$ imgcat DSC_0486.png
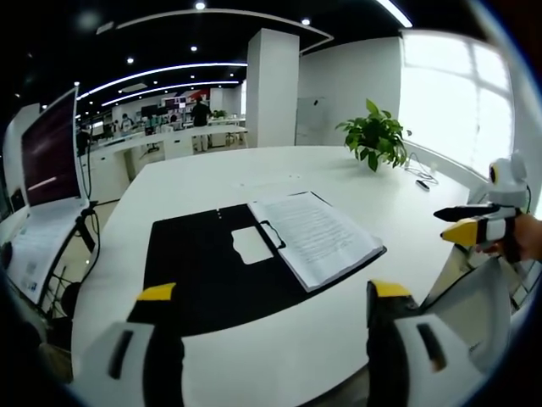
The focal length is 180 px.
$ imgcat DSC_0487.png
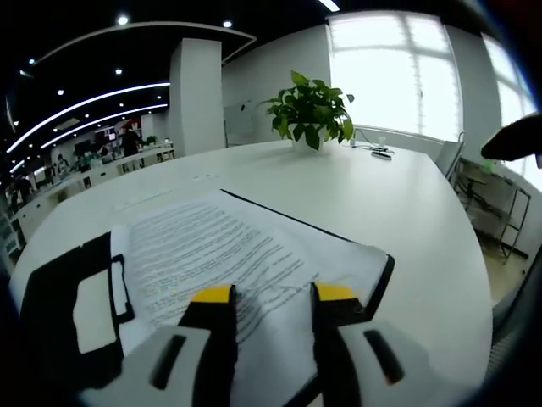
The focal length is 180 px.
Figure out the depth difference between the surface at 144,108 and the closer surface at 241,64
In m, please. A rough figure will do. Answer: Behind the surface at 241,64, at a greater camera distance, sits the surface at 144,108, by 1.6 m.
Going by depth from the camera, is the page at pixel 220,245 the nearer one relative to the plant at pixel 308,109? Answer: Yes
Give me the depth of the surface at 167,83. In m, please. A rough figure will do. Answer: The camera sees the surface at 167,83 at a depth of 3.3 m.
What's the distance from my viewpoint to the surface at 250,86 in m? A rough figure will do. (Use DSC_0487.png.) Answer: The distance from the camera to the surface at 250,86 is 2.8 m.
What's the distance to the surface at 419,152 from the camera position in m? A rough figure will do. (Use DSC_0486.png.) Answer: The surface at 419,152 has a depth from the camera of 1.6 m.
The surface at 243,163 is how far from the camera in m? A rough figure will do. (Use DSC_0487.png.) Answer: The image puts the surface at 243,163 at a depth of 0.6 m.
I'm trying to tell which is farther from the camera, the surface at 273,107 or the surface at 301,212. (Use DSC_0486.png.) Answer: When the surface at 273,107 and the surface at 301,212 are compared by camera distance, the farther is the surface at 273,107.
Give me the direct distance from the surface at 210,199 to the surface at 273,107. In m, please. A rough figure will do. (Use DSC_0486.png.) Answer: The estimated distance from the surface at 273,107 to the surface at 210,199 is 2.6 m.
